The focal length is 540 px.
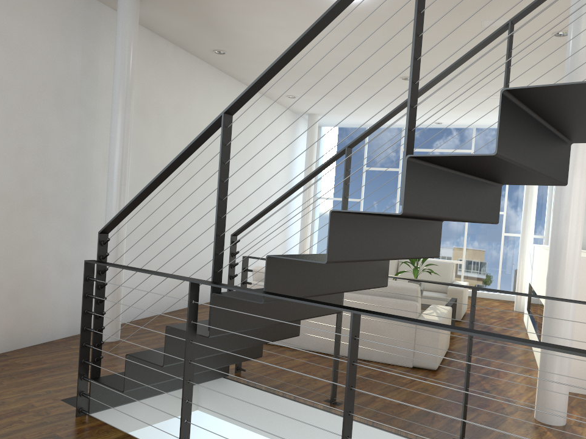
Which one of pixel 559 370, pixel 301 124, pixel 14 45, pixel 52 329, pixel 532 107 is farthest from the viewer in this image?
pixel 301 124

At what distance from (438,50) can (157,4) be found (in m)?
2.24

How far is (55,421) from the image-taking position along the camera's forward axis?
2.32 metres

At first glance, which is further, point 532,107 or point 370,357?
point 370,357

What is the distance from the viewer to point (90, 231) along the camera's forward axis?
3.95 m

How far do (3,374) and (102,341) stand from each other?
89 centimetres

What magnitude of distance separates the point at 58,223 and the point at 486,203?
2804 mm

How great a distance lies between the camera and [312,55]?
4853mm

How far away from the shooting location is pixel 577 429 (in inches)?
106

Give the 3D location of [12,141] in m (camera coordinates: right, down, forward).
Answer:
(-1.70, -0.47, 3.27)

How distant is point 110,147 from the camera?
12.3ft

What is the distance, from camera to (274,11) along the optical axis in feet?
12.7

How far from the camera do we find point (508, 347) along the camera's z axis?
4478 millimetres

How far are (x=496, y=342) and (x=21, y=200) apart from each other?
12.7 feet

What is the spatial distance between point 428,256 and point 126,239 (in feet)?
9.13

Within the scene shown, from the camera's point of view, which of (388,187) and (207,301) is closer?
(207,301)

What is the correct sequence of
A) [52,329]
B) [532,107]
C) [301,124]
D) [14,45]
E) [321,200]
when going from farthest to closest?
[321,200] > [301,124] > [52,329] > [14,45] > [532,107]

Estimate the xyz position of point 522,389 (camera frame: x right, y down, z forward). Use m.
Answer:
(1.41, 1.05, 3.31)

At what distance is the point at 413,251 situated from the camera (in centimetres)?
220

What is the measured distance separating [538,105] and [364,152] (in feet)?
22.5

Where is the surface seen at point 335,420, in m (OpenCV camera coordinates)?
(0.22, 1.02, 2.71)

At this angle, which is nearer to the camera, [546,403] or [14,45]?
[546,403]

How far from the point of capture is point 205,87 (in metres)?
5.32
